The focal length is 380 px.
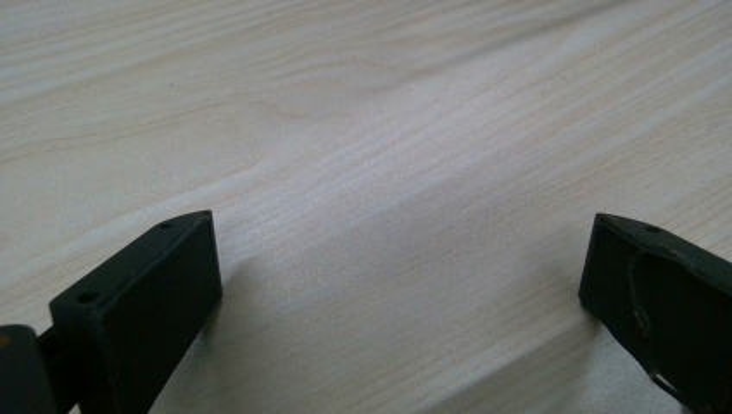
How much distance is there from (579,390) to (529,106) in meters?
0.086

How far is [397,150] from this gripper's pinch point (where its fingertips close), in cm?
2.6

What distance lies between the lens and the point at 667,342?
0.208 feet

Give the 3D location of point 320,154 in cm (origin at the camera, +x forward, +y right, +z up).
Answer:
(11.8, -1.4, 1.7)

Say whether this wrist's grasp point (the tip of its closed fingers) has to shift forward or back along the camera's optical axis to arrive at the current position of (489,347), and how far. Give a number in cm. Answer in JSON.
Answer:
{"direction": "back", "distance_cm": 2.1}

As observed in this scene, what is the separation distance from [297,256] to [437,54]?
0.089m

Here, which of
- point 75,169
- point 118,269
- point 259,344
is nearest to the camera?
point 118,269

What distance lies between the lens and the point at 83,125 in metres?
0.124

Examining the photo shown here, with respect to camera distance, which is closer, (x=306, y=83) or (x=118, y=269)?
(x=118, y=269)

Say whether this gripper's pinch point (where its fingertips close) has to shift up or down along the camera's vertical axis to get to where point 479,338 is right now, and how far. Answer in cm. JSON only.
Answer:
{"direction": "down", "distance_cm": 2.6}

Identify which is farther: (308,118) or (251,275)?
(308,118)

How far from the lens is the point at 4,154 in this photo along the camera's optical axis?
0.119 m

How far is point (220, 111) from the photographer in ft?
0.413

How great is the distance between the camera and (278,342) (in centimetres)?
9.4

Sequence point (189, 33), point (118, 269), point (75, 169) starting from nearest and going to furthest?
point (118, 269) < point (75, 169) < point (189, 33)

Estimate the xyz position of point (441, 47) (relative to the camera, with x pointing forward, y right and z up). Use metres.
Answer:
(0.138, 0.028, 0.059)

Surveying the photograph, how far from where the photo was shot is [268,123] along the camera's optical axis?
123 mm

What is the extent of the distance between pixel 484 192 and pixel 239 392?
8.5 cm

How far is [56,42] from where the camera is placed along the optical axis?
0.141 m

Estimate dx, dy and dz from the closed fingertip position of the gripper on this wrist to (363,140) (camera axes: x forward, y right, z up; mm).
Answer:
(6, -10, 29)

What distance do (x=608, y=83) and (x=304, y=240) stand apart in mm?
117

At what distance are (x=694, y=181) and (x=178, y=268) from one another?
0.143 metres

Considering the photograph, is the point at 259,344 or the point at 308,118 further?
the point at 308,118

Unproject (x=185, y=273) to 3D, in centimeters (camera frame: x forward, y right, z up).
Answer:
(7.2, -3.5, -1.3)

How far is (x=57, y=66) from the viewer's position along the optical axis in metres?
0.135

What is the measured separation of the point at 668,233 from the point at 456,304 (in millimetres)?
48

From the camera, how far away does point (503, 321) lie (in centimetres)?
9.5
